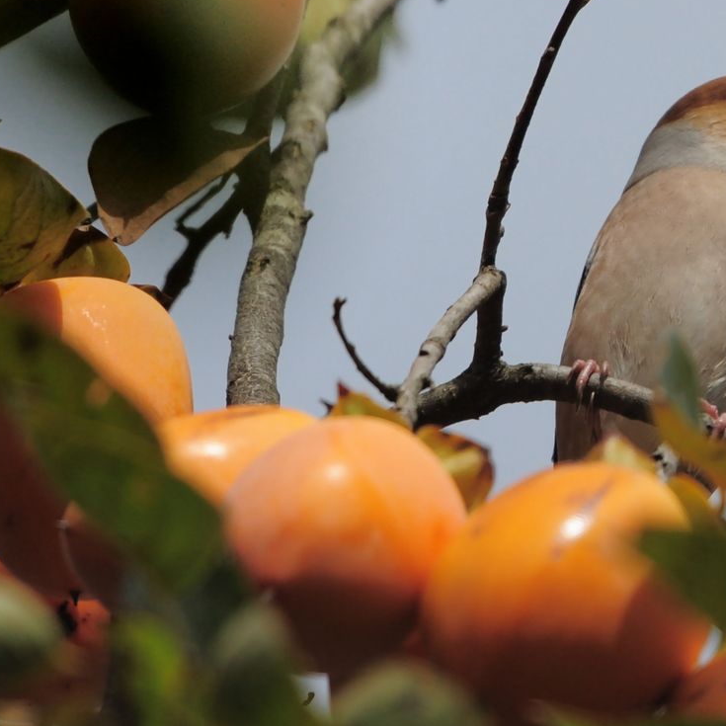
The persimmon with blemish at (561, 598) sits 49.6 centimeters from the camera.
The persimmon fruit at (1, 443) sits 56.5 centimeters from the camera.
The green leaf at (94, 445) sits 42.7 centimeters from the camera.
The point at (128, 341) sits 61.9 centimeters from the camera.
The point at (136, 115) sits 78.6 centimeters from the camera.
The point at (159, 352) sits 62.1 centimeters from the camera.
